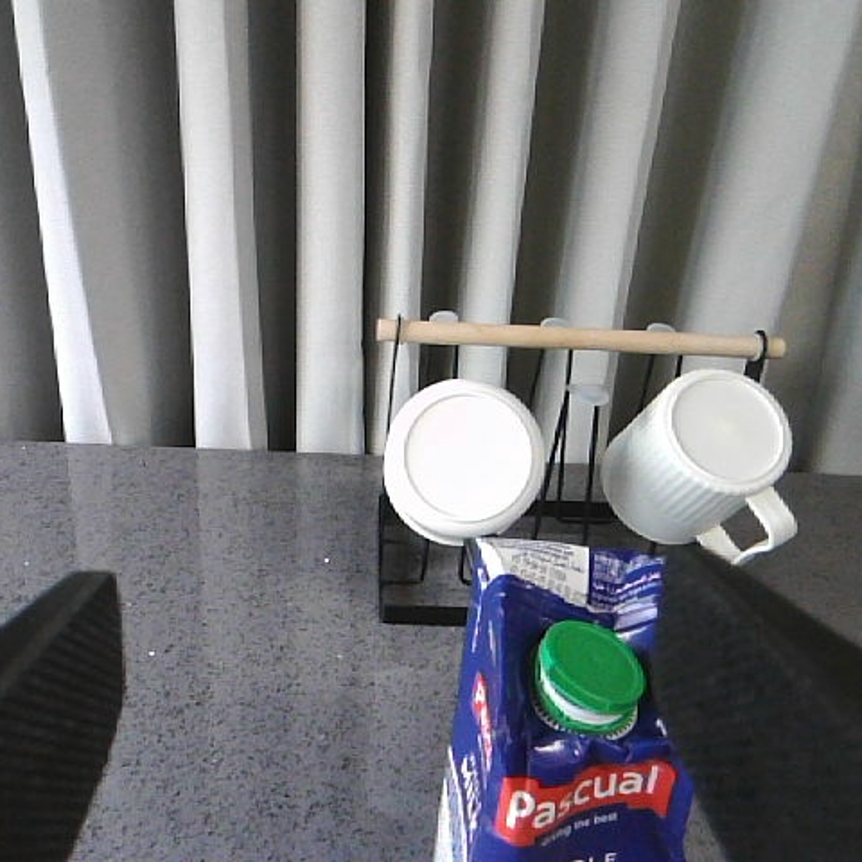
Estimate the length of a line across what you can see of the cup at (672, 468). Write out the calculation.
Real span: about 11.1 cm
Edge pixels: (601, 473), (788, 462)
Span in the image = sqrt((788 - 601)^2 + (473 - 462)^2) = 187 px
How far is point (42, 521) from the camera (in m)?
0.625
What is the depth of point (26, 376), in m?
0.727
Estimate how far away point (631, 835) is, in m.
0.255
